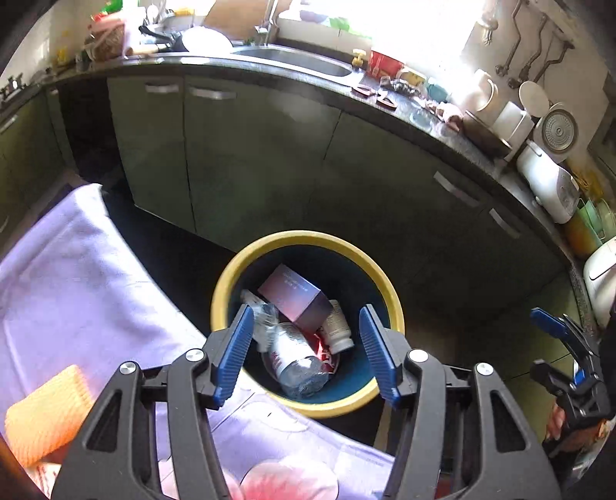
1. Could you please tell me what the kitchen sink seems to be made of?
Shiny metal, likely stainless steel.
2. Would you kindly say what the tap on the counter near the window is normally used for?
It is normally used to supply running water for washing and rinsing.
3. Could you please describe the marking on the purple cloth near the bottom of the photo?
It has large pink flower-like shapes printed on it.
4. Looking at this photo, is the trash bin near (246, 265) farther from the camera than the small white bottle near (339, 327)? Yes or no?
no
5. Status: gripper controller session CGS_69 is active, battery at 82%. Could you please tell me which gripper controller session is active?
The active gripper controller session is CGS_69.
